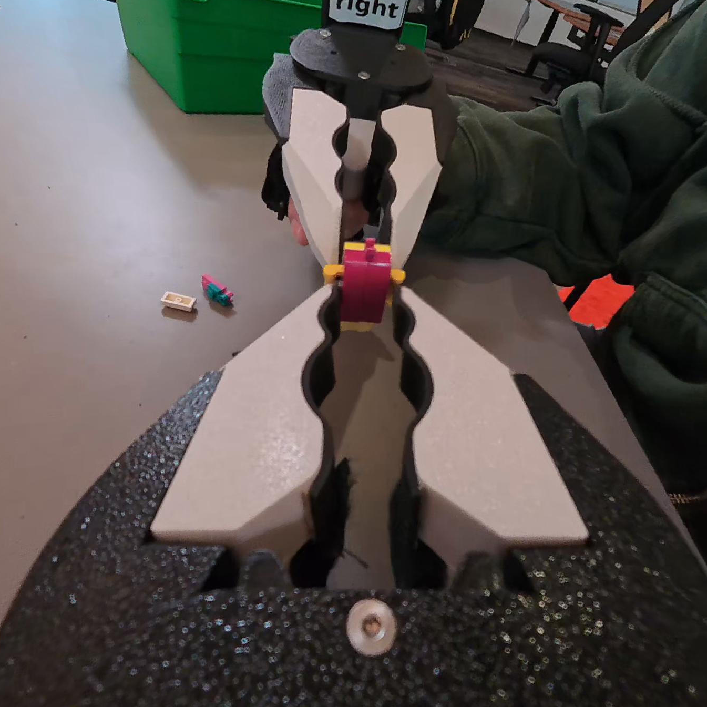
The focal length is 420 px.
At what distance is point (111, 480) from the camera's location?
0.07 metres

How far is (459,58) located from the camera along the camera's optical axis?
4.23m

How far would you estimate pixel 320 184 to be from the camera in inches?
6.33

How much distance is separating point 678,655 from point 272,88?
22.3 centimetres

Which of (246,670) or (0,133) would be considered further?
(0,133)

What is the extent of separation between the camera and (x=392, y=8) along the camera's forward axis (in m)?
0.21

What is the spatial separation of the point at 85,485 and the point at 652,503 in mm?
178

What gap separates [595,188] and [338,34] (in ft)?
0.74

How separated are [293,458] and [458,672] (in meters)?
0.04

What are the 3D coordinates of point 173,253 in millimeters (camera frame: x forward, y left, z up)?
(262, 111, 64)

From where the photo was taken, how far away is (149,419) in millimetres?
187

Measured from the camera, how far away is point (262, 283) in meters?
0.26

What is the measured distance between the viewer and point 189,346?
0.22 meters

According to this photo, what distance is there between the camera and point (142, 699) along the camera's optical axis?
0.05m

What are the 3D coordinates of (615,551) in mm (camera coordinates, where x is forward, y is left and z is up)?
(62, -38, -28)

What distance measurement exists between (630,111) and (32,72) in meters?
0.51

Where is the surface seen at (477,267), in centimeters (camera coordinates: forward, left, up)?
(33.2, -9.9, 7.1)

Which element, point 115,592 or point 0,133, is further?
point 0,133

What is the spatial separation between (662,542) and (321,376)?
70 mm

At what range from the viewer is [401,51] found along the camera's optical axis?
0.708 ft
